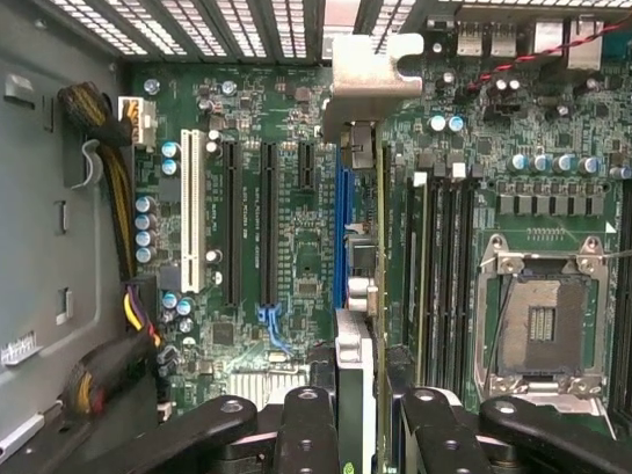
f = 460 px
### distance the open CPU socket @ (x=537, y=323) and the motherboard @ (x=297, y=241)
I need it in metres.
0.147

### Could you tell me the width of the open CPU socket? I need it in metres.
0.077

